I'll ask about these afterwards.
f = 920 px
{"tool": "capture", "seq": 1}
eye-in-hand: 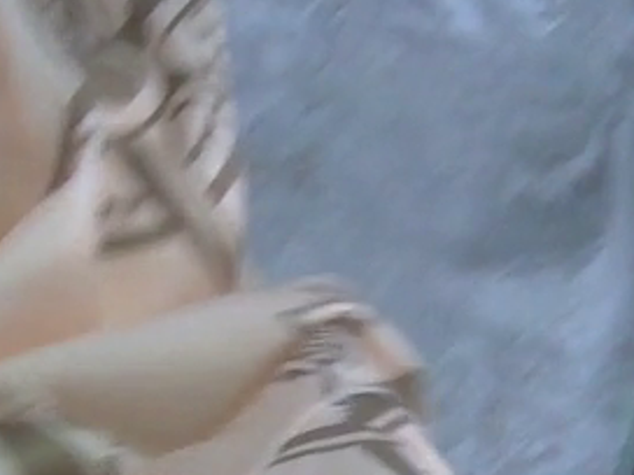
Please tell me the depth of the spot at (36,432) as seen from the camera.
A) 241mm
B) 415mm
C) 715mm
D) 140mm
D)
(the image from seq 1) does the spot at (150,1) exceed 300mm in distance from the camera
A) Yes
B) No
B)
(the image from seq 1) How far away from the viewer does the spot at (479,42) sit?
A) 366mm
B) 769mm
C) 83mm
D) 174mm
A)
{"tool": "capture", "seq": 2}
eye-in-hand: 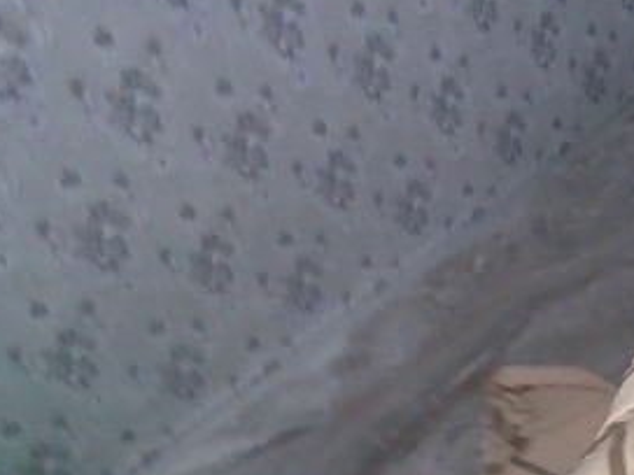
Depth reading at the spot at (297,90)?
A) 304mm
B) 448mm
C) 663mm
C)
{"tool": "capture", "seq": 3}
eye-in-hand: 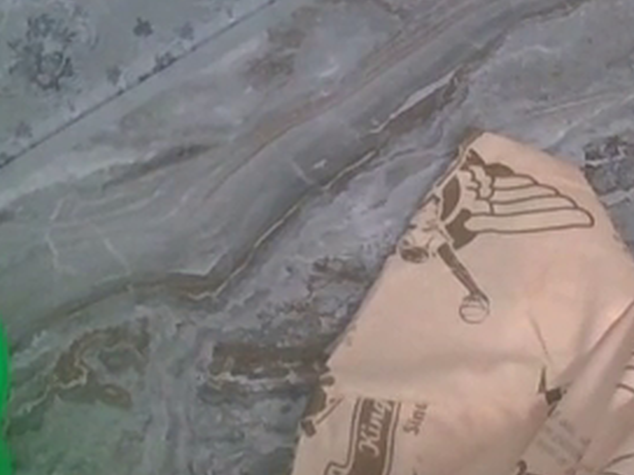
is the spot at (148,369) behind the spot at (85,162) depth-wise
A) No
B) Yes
A)
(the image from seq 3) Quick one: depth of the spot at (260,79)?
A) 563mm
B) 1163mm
A)
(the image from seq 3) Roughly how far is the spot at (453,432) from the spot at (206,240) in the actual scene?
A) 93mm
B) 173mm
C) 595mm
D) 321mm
B)
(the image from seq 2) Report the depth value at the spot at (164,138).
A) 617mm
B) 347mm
A)
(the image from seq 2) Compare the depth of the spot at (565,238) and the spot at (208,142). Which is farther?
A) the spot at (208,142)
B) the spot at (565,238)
B)
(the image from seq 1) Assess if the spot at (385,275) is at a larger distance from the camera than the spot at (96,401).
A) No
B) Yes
B)
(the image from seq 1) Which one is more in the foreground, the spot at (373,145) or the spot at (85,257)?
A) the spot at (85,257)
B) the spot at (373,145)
A)
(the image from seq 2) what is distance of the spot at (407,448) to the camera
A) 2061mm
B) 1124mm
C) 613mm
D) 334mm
C)
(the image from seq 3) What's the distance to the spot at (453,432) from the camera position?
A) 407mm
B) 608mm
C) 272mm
A)
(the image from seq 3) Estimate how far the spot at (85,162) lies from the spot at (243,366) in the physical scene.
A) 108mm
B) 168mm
B)
